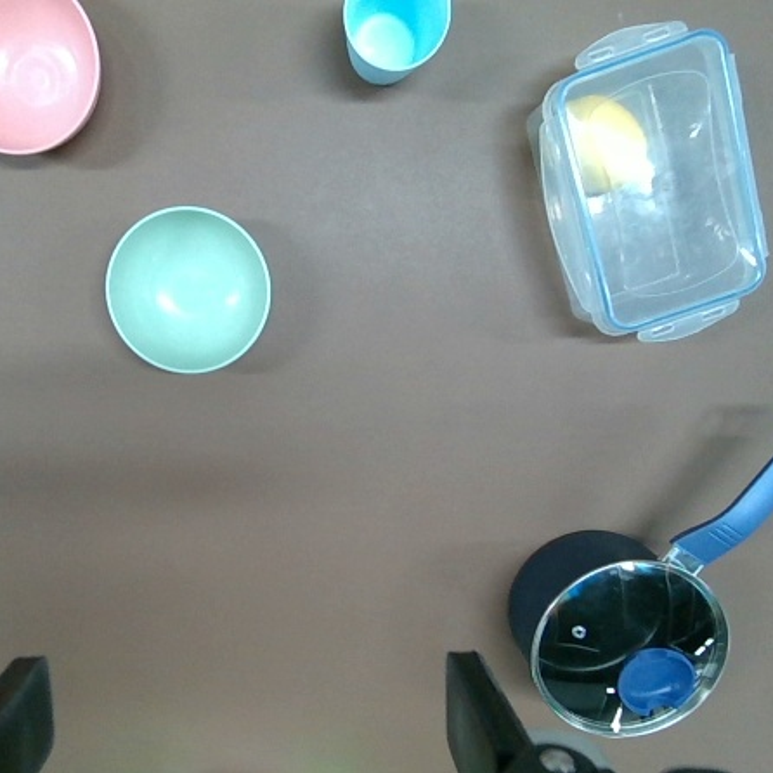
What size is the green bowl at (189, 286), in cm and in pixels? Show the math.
Actual span ~ 13.7 cm
Edge pixels: (188, 207), (188, 371)
Apparent span = 371 - 207 = 164 px
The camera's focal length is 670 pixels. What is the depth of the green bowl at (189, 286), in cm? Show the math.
Distance = focal length * actual span / apparent span = 670 * 13.7 / 164 = 56.0 cm
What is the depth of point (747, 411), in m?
0.618
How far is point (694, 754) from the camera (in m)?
0.698
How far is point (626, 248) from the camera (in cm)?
54.1
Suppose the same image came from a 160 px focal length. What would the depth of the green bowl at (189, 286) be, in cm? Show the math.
Distance = focal length * actual span / apparent span = 160 * 13.7 / 164 = 13.4 cm
